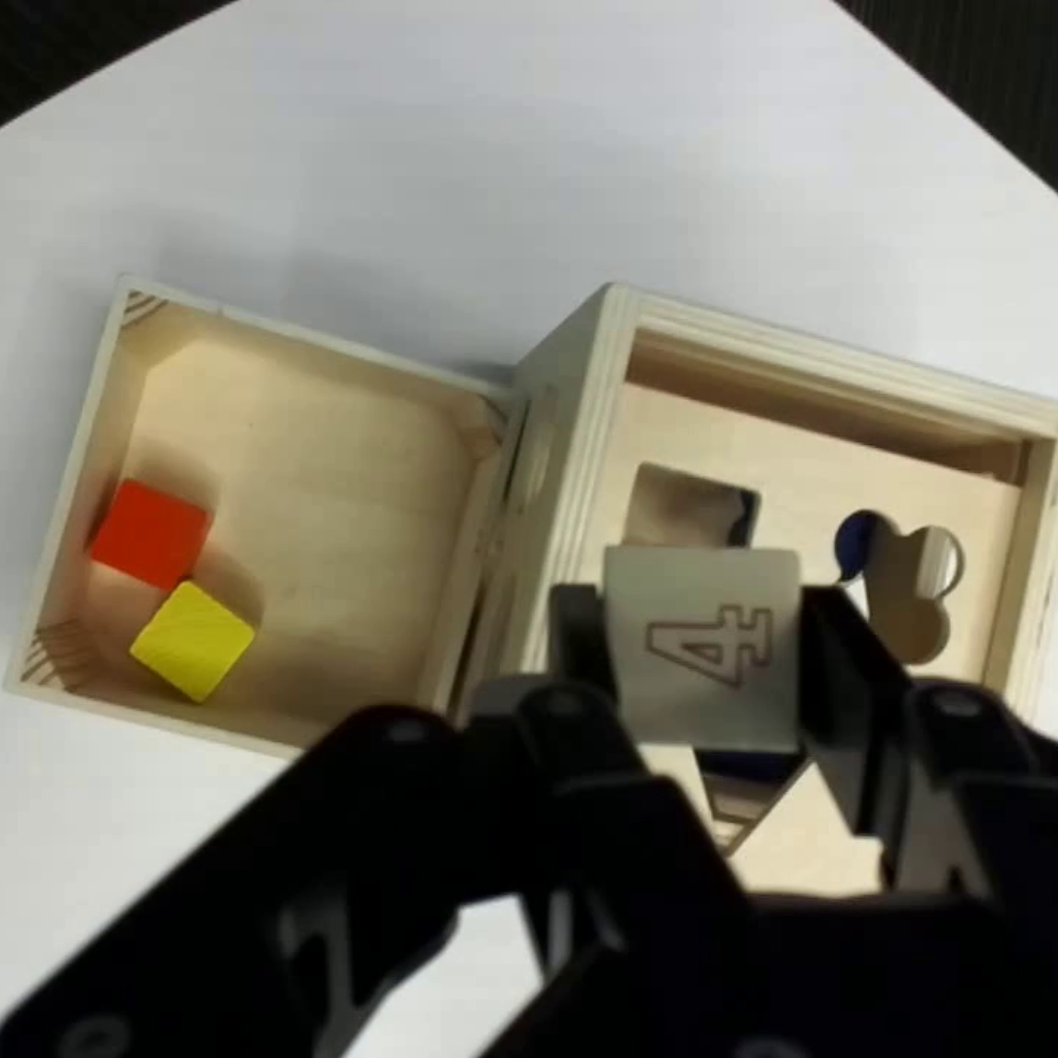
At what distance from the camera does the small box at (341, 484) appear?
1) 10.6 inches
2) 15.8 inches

2

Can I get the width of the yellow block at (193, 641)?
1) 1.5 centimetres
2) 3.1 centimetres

2

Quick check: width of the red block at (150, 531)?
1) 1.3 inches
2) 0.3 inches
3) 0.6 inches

1

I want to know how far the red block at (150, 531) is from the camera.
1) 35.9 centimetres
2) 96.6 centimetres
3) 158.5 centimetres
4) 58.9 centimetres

1

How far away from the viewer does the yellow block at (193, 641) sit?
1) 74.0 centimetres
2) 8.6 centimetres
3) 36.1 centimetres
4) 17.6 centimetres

3

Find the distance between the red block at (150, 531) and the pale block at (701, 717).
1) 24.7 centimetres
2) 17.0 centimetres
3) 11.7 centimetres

1

